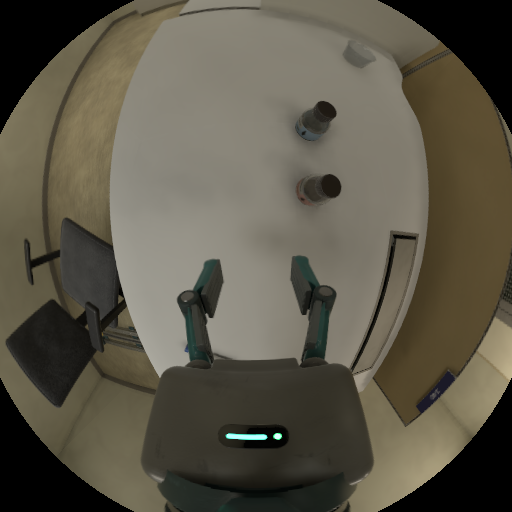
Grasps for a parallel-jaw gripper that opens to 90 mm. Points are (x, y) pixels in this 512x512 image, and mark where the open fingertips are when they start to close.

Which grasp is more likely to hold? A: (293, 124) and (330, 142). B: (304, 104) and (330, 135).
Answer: B

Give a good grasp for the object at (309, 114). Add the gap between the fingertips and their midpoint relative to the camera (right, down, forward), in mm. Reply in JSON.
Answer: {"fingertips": [[313, 145], [315, 99]], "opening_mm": 81, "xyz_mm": [78, -178, 166]}

